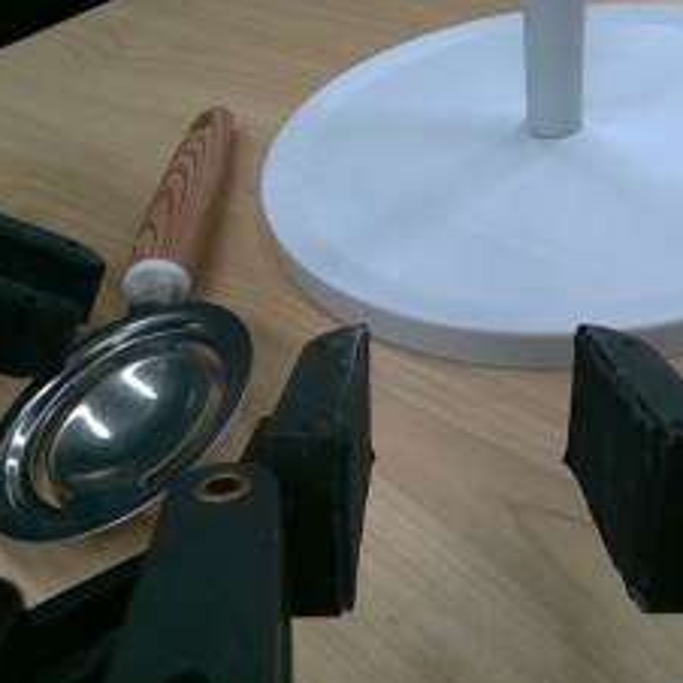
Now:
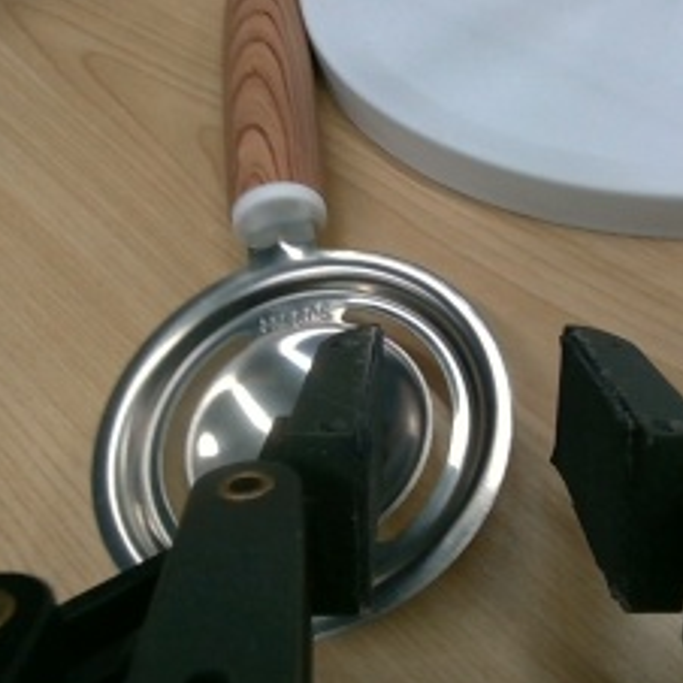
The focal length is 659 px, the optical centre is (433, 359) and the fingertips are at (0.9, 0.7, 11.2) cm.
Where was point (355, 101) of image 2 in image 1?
[299, 270]
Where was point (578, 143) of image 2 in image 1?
[484, 294]
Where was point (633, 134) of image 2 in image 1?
[530, 284]
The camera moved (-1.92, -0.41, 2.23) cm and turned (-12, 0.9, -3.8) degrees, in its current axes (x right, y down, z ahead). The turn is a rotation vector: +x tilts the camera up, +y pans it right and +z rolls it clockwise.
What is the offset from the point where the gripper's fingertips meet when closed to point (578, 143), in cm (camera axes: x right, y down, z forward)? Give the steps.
Same point in image 1: (484, 294)
Lens distortion: small
With the camera's turn undone = (484, 294) rotated by (12, -0.9, 3.8) degrees = (485, 153)
Shift in x = 485 - 578 = -93 px
Pixels from centre = 485 - 433 = 52 px
Depth = (focal length * move right - pixels from centre * move ahead) / shift = (659 * (-1.92) - 52 * 2.23) / (-93) = (-1265.28 - 115.96) / (-93) = -1381.24 / (-93) = 14.9 cm
Right of the camera = (x - centre x) * depth / focal length = (578 - 433) * 14.9 / 659 = 3.3 cm
Down from the camera = (y - centre y) * depth / focal length = (143 - 359) * 14.9 / 659 = -4.9 cm
From the fingertips = (right, down, depth) - fingertips = (3.3, -4.9, 14.9) - (0.9, 0.7, 11.2) = (2.4, -5.6, 3.7) cm
Between the fingers? no
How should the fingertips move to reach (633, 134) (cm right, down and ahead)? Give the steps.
Same point in image 1: (530, 284)
Lens distortion: small
With the camera's turn undone = (530, 284) rotated by (12, -0.9, 3.8) degrees = (533, 146)
Shift in x = 533 - 633 = -100 px
Pixels from centre = 533 - 433 = 100 px
Depth = (focal length * move right - pixels from centre * move ahead) / shift = (659 * (-1.92) - 100 * 2.23) / (-100) = (-1265.28 - 223) / (-100) = -1488.28 / (-100) = 14.9 cm
Right of the camera = (x - centre x) * depth / focal length = (633 - 433) * 14.9 / 659 = 4.5 cm
Down from the camera = (y - centre y) * depth / focal length = (134 - 359) * 14.9 / 659 = -5.1 cm
From the fingertips = (right, down, depth) - fingertips = (4.5, -5.1, 14.9) - (0.9, 0.7, 11.2) = (3.6, -5.8, 3.7) cm
Between the fingers? no
